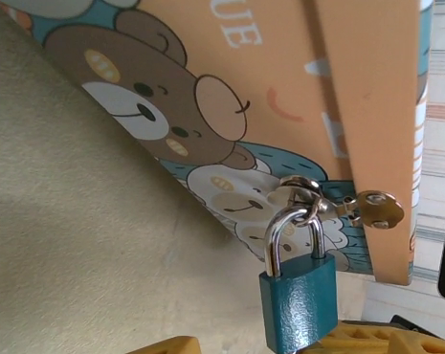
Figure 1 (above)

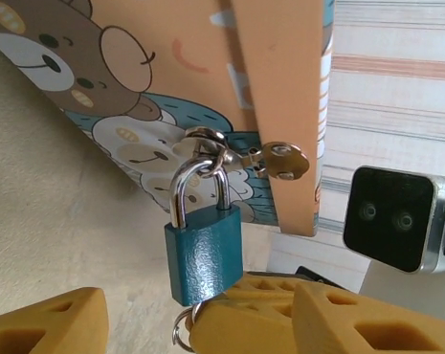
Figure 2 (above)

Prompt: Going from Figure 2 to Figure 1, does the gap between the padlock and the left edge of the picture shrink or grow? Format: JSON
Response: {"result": "grow"}

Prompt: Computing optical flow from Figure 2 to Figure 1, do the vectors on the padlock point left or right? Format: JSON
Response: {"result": "right"}

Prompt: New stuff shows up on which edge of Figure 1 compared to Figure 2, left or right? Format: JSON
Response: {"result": "left"}

